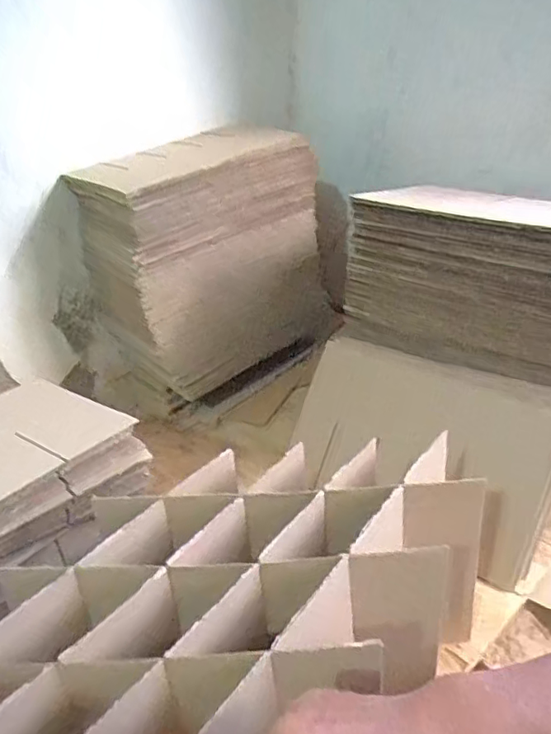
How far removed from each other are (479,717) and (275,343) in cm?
81.3

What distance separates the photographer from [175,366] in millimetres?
919

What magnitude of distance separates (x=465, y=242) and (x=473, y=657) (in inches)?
17.24

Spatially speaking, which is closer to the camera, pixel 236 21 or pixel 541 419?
pixel 541 419

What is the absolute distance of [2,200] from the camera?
2.717 ft

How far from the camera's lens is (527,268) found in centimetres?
61.1

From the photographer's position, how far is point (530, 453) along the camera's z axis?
62.1cm

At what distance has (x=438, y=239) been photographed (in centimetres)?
67.3

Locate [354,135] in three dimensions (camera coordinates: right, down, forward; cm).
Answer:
(15.6, -45.7, 112.0)

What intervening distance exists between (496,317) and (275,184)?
419 millimetres

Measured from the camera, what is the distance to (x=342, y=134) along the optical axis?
1150mm

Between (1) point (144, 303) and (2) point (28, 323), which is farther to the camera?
(2) point (28, 323)

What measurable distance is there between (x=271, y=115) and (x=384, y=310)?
66.8cm

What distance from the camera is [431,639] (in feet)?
1.475

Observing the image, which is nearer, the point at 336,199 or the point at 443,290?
the point at 443,290

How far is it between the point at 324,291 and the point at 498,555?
1.852 feet

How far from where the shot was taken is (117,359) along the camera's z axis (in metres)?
1.024

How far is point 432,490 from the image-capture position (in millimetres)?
479

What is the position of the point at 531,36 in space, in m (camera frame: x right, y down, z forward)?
(0.316, -0.408, 0.700)

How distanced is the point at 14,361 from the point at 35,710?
662 mm

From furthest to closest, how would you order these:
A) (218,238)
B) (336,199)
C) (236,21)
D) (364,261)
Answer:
(336,199) > (236,21) > (218,238) > (364,261)

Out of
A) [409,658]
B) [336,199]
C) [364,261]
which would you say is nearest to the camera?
[409,658]

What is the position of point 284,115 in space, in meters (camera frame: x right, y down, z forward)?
(0.018, -0.532, 1.200)
